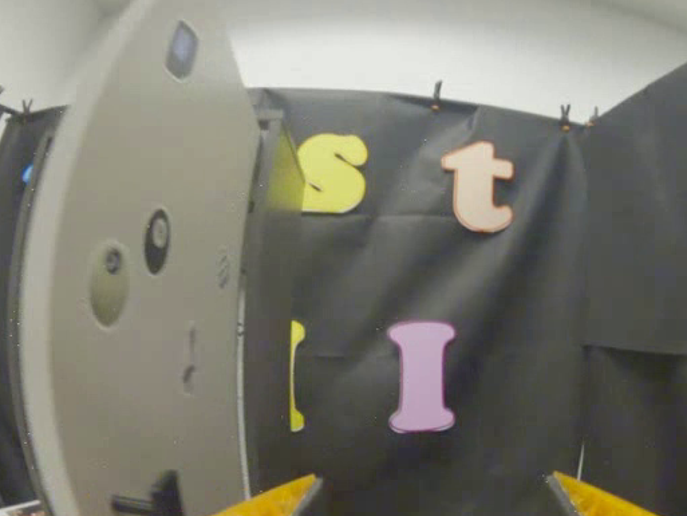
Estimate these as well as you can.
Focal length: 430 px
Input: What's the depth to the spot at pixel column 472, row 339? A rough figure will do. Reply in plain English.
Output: 94 cm from the camera.
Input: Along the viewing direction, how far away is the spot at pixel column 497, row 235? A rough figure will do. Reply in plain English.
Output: It's about 99 cm away.
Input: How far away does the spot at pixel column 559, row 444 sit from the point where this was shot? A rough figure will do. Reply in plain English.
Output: 86 cm from the camera.
